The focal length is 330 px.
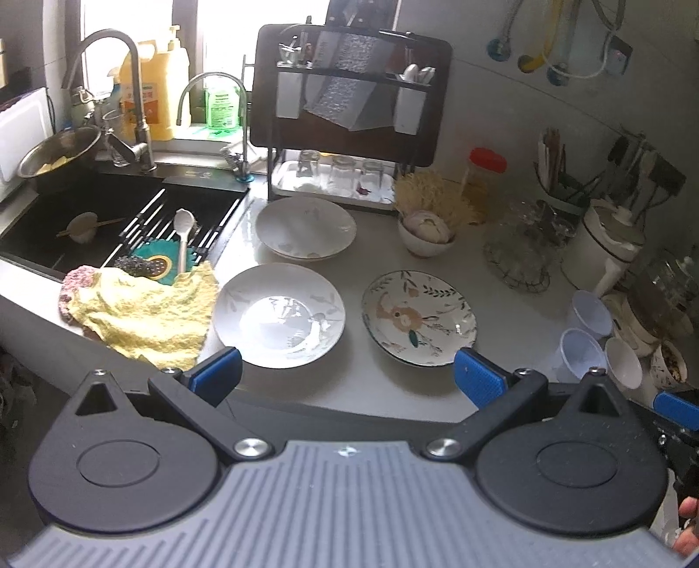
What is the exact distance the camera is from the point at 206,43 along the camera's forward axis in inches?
27.41

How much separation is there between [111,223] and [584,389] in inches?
42.47

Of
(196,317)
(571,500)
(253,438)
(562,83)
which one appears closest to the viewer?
(571,500)

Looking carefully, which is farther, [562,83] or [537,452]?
[562,83]

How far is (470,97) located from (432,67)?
0.159 meters

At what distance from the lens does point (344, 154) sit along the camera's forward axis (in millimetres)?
676

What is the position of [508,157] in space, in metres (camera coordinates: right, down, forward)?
(0.394, -0.293, 0.712)

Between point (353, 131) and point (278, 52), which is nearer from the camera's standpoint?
point (278, 52)

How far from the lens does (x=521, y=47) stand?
1.716 feet

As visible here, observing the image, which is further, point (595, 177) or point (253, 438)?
point (595, 177)

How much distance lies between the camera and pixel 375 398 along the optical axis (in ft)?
1.355

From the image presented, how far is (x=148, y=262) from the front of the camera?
22.41 inches

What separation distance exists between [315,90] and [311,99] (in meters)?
0.019

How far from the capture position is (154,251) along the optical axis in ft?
2.090

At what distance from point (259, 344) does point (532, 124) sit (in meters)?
0.758

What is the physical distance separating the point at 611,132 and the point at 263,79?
869 millimetres

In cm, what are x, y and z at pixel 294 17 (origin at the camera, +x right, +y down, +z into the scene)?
(-13.9, -64.8, 63.0)

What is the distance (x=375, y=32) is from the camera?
44.5 cm

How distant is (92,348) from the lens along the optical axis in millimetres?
382

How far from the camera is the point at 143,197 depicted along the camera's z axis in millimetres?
741

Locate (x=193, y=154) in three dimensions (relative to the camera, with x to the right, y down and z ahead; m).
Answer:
(-0.436, -0.335, 0.802)

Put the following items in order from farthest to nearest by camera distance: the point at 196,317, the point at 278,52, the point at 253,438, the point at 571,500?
the point at 278,52 > the point at 196,317 > the point at 253,438 > the point at 571,500

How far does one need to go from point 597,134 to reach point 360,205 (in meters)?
0.665
